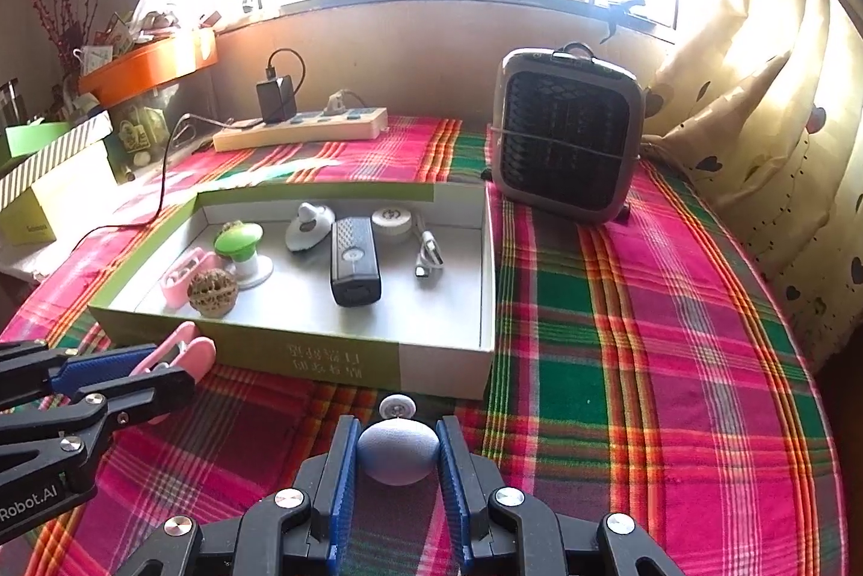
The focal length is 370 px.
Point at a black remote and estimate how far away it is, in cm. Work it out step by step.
Pixel: (354, 270)
Opposite edges: (331, 265), (376, 258)
Span in the image = √((376 - 331)² + (265 - 258)²) = 46 px
Actual span ≈ 2.5 cm
Distance from the camera = focal length · actual span / span in the image = 370 · 2.5 / 46 = 20.1 cm
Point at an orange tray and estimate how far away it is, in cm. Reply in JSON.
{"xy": [163, 61], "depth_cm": 38.0}
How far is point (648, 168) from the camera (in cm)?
37.7
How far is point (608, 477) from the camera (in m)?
0.13
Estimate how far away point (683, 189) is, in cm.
34.0
